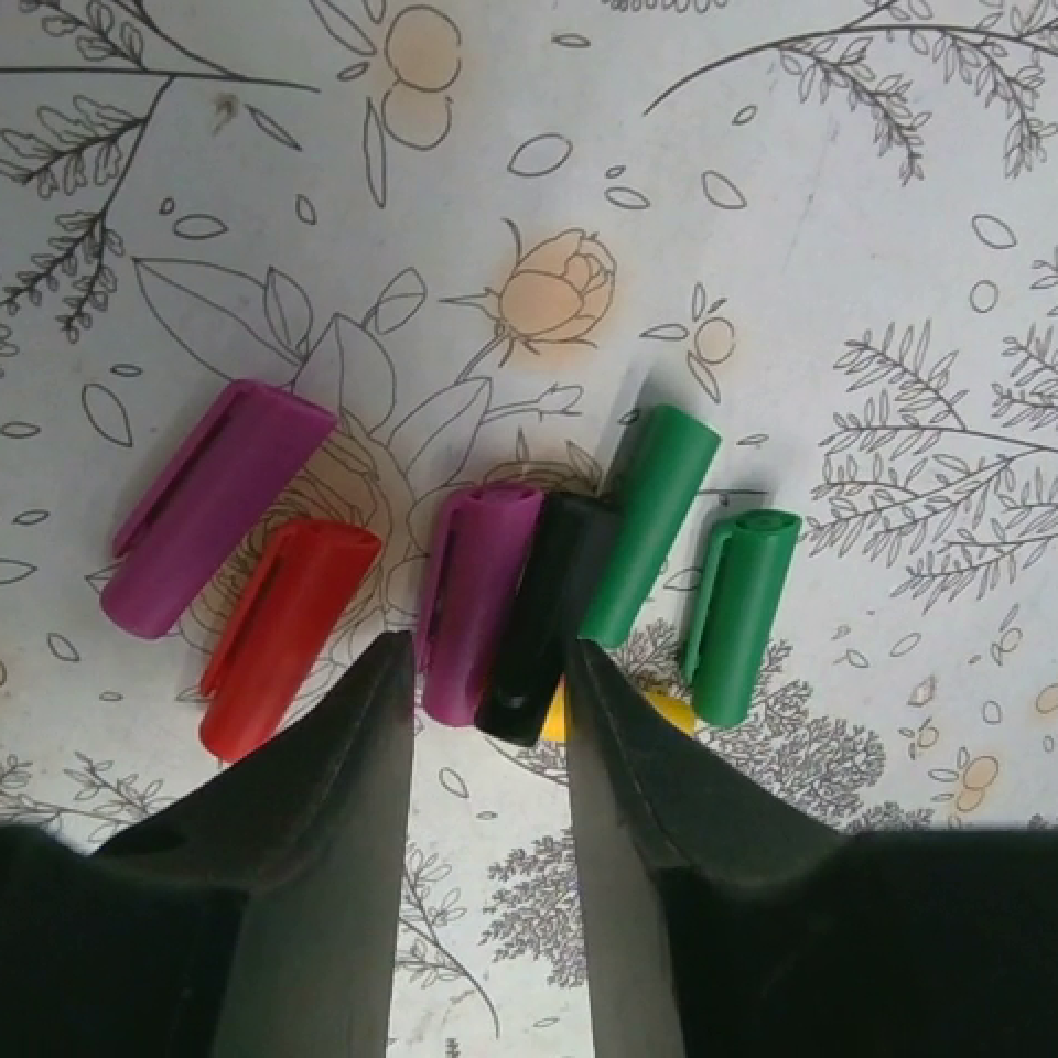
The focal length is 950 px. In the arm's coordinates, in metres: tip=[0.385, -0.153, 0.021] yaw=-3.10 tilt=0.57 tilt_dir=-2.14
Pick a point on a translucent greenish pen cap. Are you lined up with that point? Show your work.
Translucent greenish pen cap: pixel (754, 538)
Going straight down, the gripper lands at: (489, 648)
Gap right in the picture ≈ 0.049 m
Gap up in the picture ≈ 0.011 m
Picture right, in the arm's axes = (cos(yaw), sin(yaw)) = (cos(-3.10), sin(-3.10)) = (-0.999, -0.042)
Picture up, in the arm's axes = (-sin(yaw), cos(yaw)) = (0.042, -0.999)
Move = gap right × picture right + gap up × picture up = 0.049 × (-0.999, -0.042) + 0.011 × (0.042, -0.999) = (-0.048, -0.013) m
Target = tip + move = (0.385, -0.153) + (-0.048, -0.013) = (0.337, -0.166) m
Length of the move = √((-0.048)² + (-0.013)²) = 0.050 m
Lined up (within 0.02 m)? 0.050 ≥ 0.02, so no
